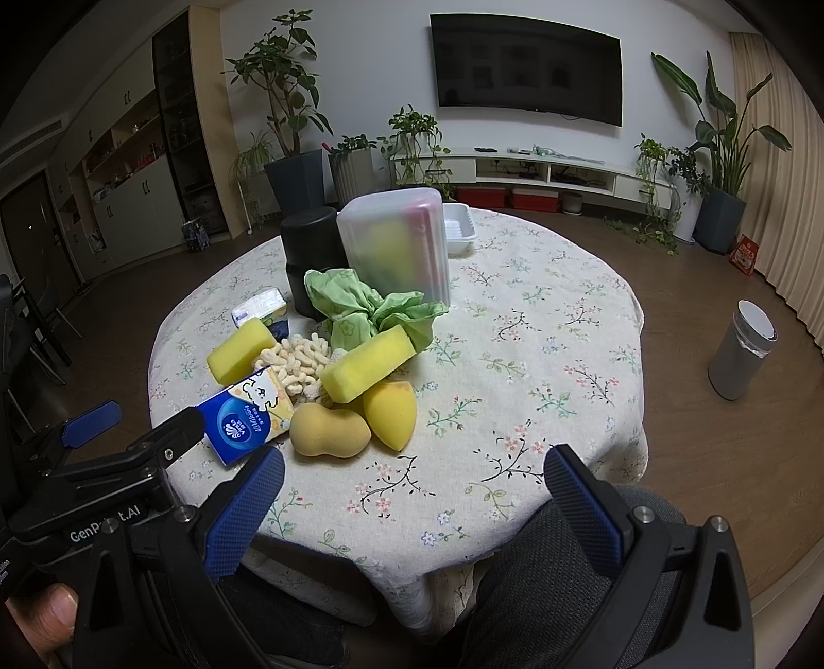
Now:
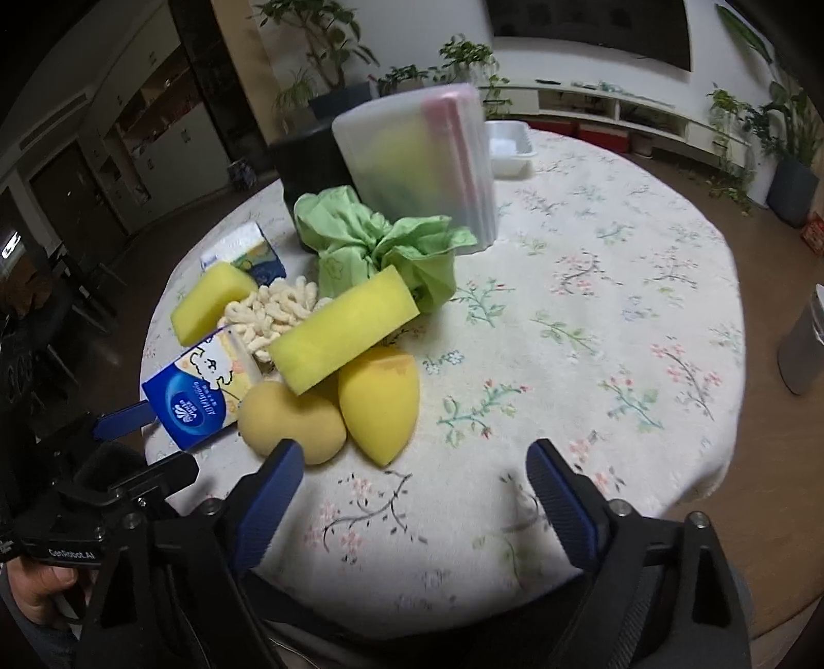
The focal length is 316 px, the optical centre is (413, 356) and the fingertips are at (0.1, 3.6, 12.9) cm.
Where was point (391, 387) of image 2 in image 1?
[404, 398]
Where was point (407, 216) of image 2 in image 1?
[393, 292]
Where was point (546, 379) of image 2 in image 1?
[494, 394]
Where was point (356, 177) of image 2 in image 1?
[352, 260]
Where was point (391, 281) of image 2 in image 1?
[400, 334]
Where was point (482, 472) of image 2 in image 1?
[462, 450]
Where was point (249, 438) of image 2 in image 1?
[298, 442]
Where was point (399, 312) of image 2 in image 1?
[406, 353]
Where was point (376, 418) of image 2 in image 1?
[395, 419]
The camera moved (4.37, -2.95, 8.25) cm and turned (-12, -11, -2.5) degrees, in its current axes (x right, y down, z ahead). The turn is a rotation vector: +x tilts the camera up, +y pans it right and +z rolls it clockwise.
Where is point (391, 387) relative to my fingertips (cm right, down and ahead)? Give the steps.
In image 1: (404, 398)
Lens distortion: small
With the camera's turn undone = (404, 398) rotated by (12, 11, 2.5) degrees = (465, 332)
Parallax in x = 465 - 391 = 74 px
Pixels from centre = 465 - 413 = 52 px
Depth = (focal length * move right - pixels from centre * move ahead) / parallax = (316 * 4.37 - 52 * 8.25) / 74 = (1380.92 - 429) / 74 = 951.92 / 74 = 12.9 cm
Right of the camera = (x - centre x) * depth / focal length = (391 - 413) * 12.9 / 316 = -0.9 cm
Down from the camera = (y - centre y) * depth / focal length = (387 - 356) * 12.9 / 316 = 1.3 cm
From the fingertips = (right, down, depth) - fingertips = (-0.9, 1.3, 12.9) - (0.1, 3.6, 12.9) = (-1.0, -2.3, 0.0) cm
Between the fingers? no
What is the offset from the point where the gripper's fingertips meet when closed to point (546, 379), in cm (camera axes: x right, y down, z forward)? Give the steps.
In image 1: (494, 394)
Lens distortion: small
With the camera's turn undone = (494, 394) rotated by (12, 11, 2.5) degrees = (562, 333)
Parallax in y = 333 - 379 = -46 px
Pixels from centre = 333 - 356 = -23 px
Depth = (focal length * move down - pixels from centre * move ahead) / parallax = (316 * (-2.95) - (-23) * 8.25) / (-46) = (-932.2 - (-189.75)) / (-46) = -742.45 / (-46) = 16.1 cm
Right of the camera ≈ 7.3 cm
Down from the camera ≈ 1.2 cm
From the fingertips = (right, down, depth) - fingertips = (7.3, 1.2, 16.1) - (0.1, 3.6, 12.9) = (7.2, -2.4, 3.2) cm
Between the fingers? no
